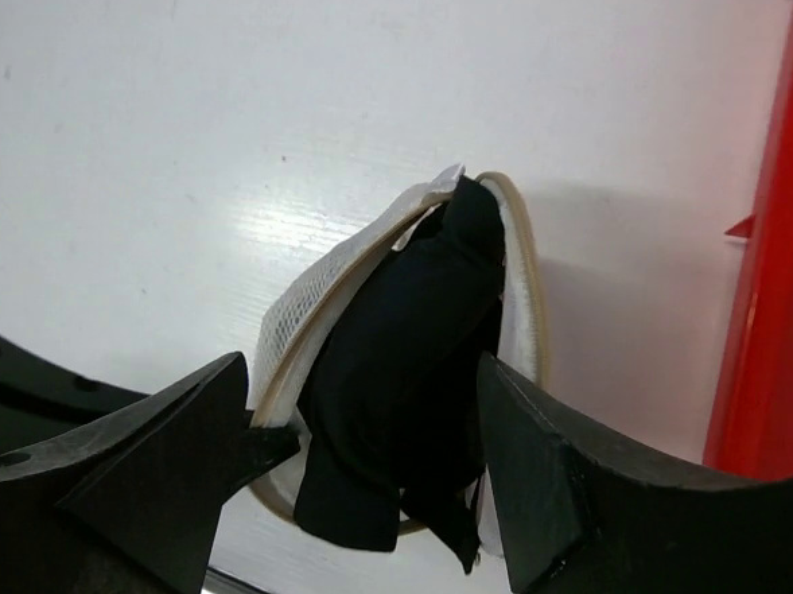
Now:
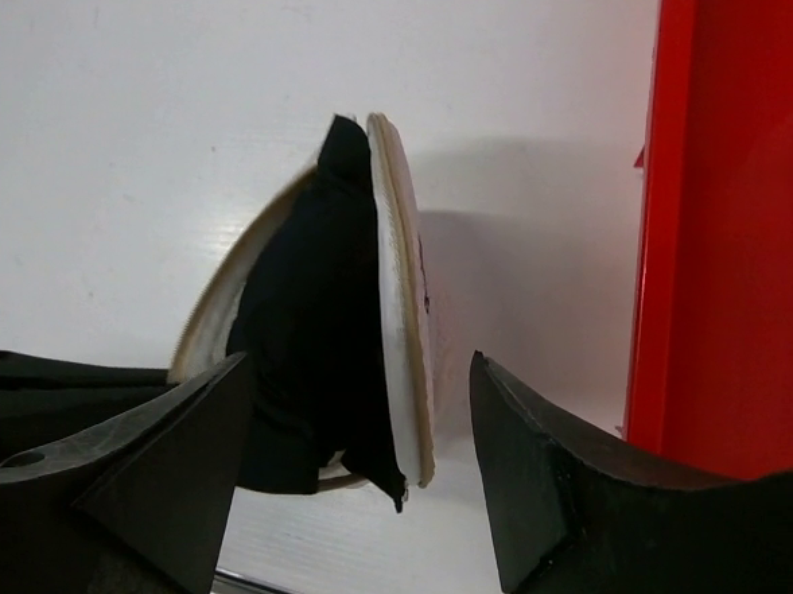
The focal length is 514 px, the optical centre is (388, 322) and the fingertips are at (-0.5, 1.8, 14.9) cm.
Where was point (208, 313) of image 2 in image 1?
[297, 358]
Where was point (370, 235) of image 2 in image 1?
[486, 302]
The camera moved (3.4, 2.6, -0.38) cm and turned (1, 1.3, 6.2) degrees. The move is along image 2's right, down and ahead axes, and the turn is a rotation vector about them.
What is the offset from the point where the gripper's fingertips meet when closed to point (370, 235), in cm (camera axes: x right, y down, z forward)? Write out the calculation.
In image 1: (486, 302)
Lens distortion: small
Without the rotation = (486, 302) rotated by (-1, -1.3, -6.2) degrees = (472, 301)
Parallax in x = 472 − 370 = 102 px
Pixels from centre = 472 − 388 = 84 px
Depth = (focal length × move right − pixels from centre × move ahead) / parallax = (514 × 3.4 − 84 × (-0.38)) / 102 = (1747.6 − (-31.92)) / 102 = 1779.52 / 102 = 17.4 cm
Right of the camera = (x − centre x) × depth / focal length = (370 − 388) × 17.4 / 514 = -0.6 cm
Down from the camera = (y − centre y) × depth / focal length = (235 − 322) × 17.4 / 514 = -2.9 cm
Offset = (right, down, depth) − fingertips = (-0.6, -2.9, 17.4) − (-0.5, 1.8, 14.9) = (-0.1, -4.7, 2.5) cm
Is that point where the fingertips would close? no
